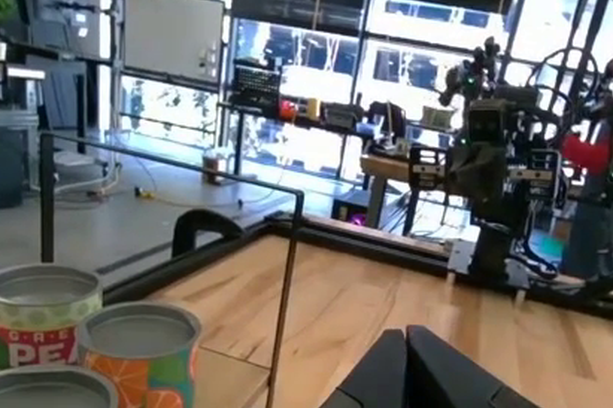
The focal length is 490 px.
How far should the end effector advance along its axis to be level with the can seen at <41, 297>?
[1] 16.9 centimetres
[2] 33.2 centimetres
1
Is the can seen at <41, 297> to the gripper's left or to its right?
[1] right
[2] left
2
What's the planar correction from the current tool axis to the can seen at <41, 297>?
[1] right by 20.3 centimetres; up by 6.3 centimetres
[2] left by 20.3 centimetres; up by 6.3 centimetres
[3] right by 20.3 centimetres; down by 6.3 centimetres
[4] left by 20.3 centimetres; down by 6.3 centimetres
4
